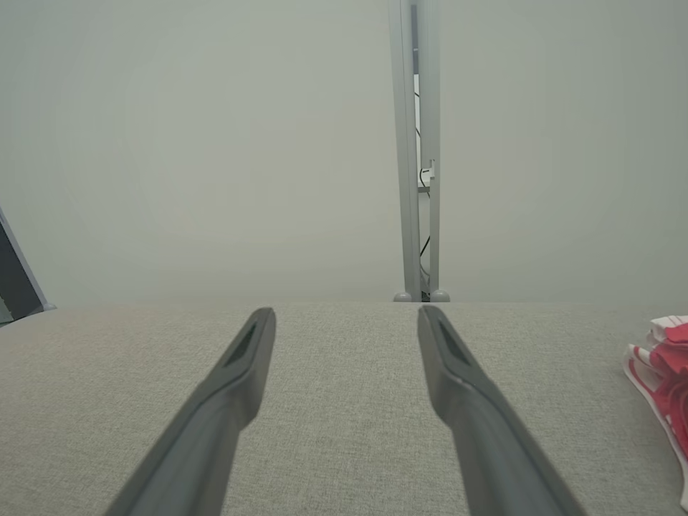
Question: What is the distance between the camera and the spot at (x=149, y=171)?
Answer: 0.744 metres

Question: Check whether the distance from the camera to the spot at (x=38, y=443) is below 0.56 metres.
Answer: yep

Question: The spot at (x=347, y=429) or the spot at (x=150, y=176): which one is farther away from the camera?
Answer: the spot at (x=150, y=176)

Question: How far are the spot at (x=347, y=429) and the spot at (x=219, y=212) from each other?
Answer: 0.613 metres

